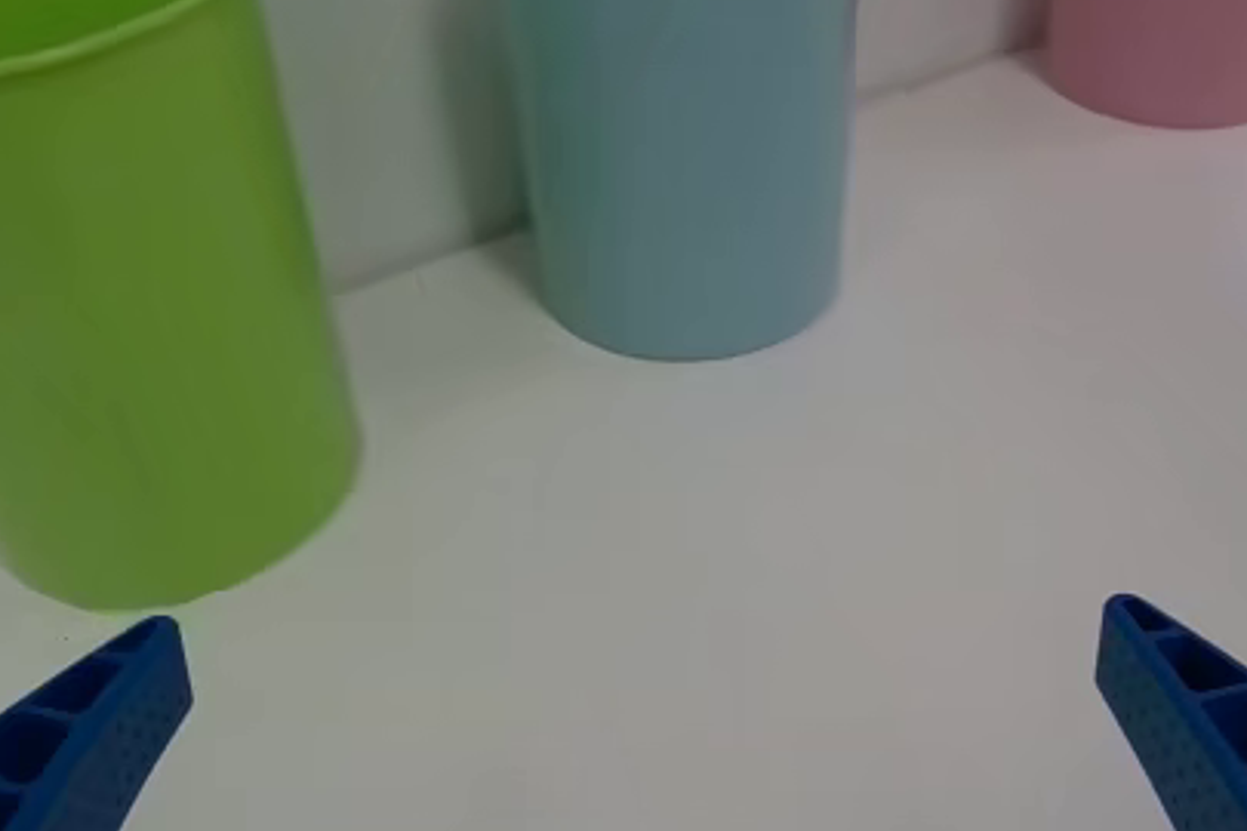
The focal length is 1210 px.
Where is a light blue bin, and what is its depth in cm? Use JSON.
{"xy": [682, 4], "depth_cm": 46.0}
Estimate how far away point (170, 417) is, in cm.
42.1
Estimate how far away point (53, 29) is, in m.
0.477
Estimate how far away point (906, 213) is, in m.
0.662
